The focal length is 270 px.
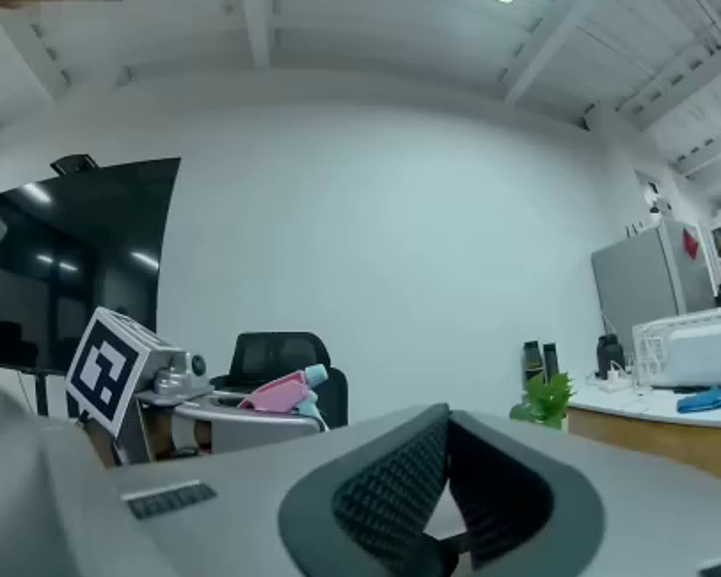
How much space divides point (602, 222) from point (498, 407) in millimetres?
1455

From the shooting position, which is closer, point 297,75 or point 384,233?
point 384,233

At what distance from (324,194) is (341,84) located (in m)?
0.792

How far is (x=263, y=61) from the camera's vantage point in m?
1.319

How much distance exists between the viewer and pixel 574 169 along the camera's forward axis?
1.377 m

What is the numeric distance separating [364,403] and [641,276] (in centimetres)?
151.5

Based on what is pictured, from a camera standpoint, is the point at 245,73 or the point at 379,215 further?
the point at 245,73

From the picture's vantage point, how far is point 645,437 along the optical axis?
37.5cm

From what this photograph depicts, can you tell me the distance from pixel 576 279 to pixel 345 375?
136.1 cm

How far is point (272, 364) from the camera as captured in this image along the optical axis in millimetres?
992

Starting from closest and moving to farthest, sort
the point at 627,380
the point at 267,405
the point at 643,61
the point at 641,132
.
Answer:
the point at 267,405 < the point at 627,380 < the point at 643,61 < the point at 641,132

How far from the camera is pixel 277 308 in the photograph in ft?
3.778

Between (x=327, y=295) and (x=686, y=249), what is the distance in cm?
179.4

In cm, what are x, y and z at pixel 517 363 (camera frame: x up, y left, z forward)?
(-37.7, -73.9, 111.7)

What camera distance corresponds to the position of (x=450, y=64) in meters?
1.412

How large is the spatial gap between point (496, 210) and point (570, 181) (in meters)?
0.734

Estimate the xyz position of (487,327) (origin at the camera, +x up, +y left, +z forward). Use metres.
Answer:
(-0.192, -0.585, 1.151)

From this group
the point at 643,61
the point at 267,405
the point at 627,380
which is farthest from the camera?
the point at 643,61

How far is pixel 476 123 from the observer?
140.2 cm

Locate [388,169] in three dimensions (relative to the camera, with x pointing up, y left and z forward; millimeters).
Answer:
(606, -119, 1300)

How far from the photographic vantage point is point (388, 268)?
1.196 meters

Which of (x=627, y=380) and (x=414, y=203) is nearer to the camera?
(x=627, y=380)

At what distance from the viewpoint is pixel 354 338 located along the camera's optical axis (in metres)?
1.134
